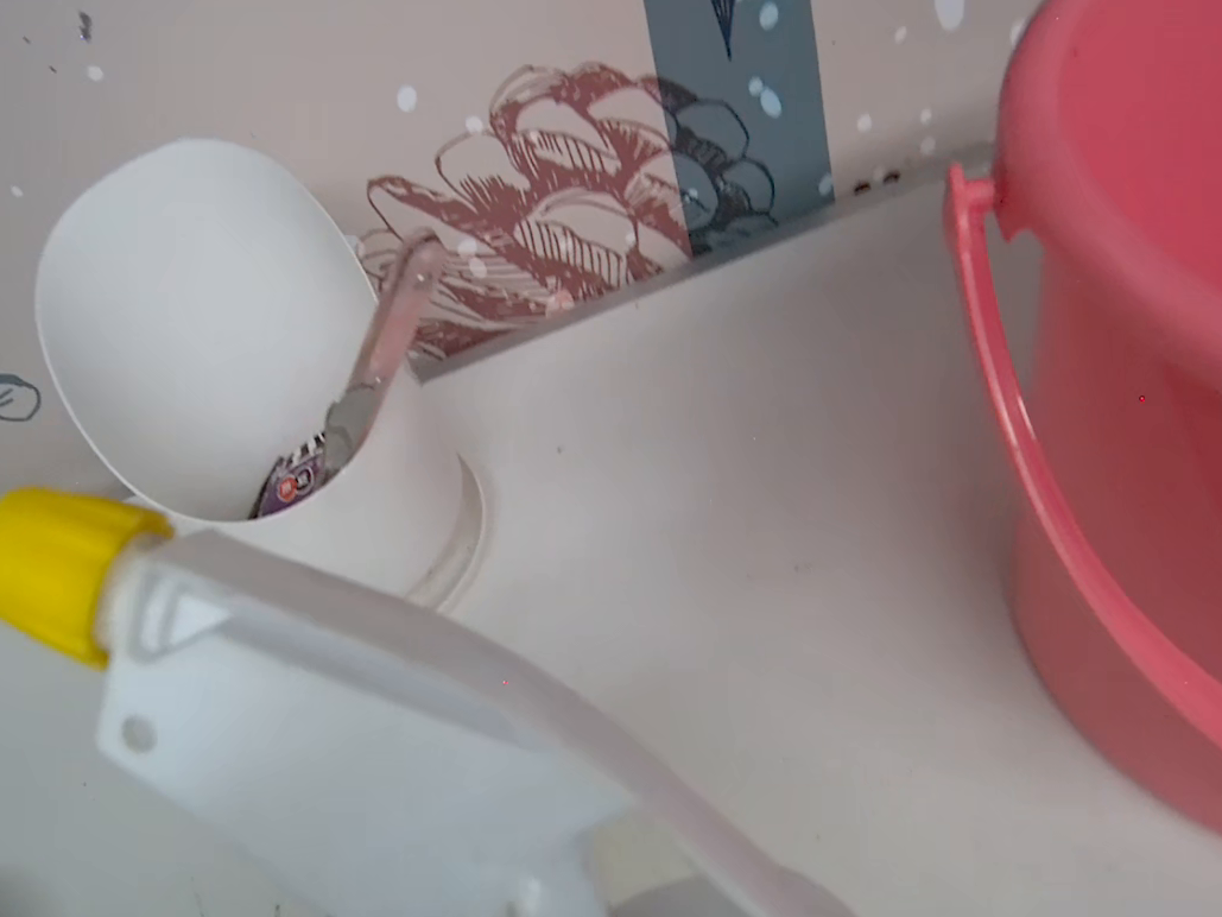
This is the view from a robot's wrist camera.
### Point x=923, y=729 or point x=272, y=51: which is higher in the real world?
point x=272, y=51

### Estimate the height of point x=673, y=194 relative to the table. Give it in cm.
1.7

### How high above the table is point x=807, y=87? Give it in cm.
4.3

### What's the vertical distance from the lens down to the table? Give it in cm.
28.6

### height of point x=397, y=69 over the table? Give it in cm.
13.1

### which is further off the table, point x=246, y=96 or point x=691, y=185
point x=246, y=96

